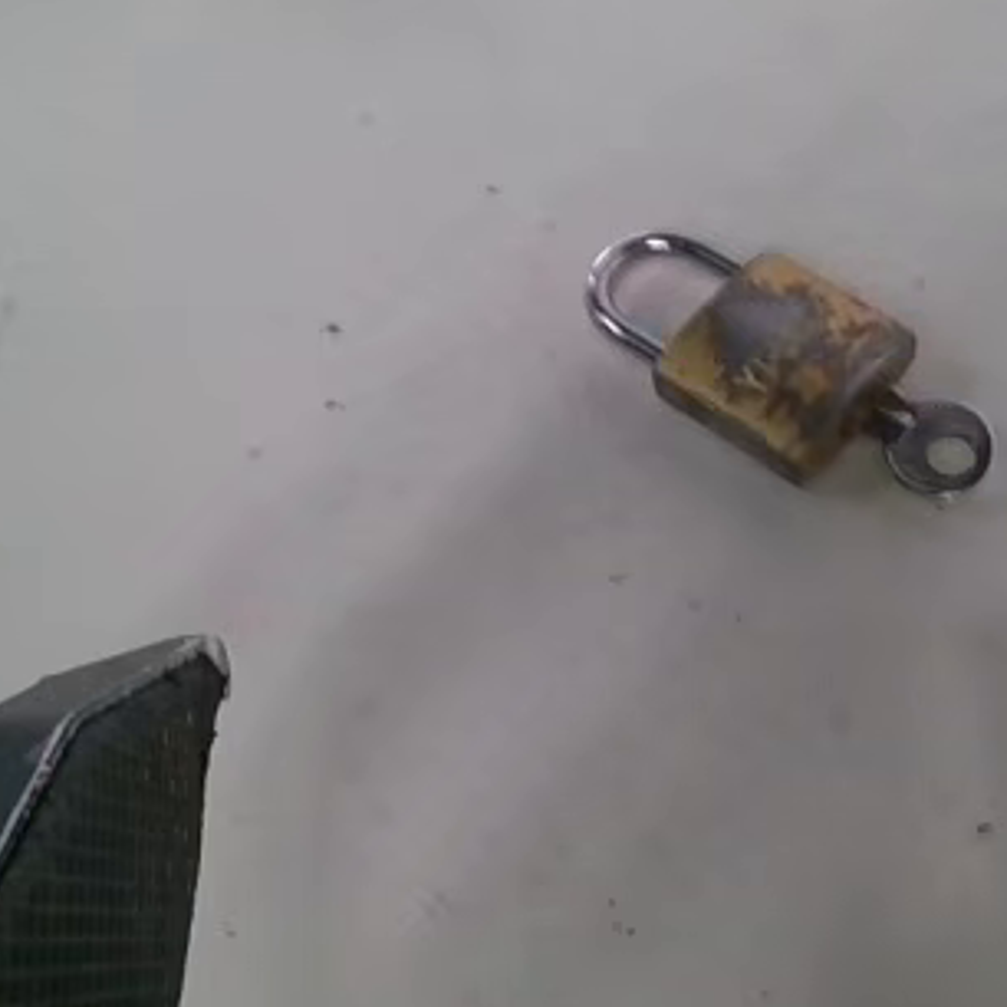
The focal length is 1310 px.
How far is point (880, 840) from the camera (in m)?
0.129
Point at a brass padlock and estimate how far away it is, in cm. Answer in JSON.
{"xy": [788, 360], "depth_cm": 14.6}
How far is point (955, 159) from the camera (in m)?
0.159
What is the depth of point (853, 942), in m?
0.125
